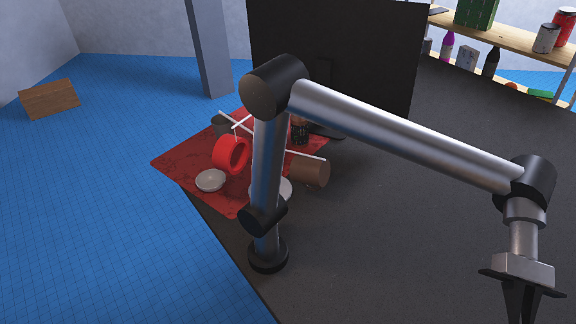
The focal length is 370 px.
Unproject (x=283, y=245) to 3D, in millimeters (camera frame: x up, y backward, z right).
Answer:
(-223, -981, -13)

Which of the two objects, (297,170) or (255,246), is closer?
(255,246)

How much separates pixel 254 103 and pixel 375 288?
1.902 ft

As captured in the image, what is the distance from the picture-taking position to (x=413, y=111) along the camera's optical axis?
151.1 centimetres

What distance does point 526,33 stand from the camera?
174.4cm

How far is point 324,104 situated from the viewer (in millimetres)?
596

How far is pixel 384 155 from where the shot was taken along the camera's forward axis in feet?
4.28

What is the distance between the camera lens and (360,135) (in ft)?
2.02

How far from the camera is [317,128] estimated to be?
56.04 inches

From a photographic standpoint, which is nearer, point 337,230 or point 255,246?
point 255,246

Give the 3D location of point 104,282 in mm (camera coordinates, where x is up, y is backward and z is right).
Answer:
(-659, -2020, -1003)

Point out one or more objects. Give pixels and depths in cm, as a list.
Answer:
- cup (222, 128): 132.6 cm
- bottle (299, 132): 130.1 cm
- bowl (210, 180): 123.2 cm

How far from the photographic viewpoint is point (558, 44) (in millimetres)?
1605

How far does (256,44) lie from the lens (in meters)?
1.39

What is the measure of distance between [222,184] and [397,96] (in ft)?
2.14

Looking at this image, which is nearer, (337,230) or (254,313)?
(337,230)

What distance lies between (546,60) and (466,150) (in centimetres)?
127.0

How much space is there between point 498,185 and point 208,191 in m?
0.81
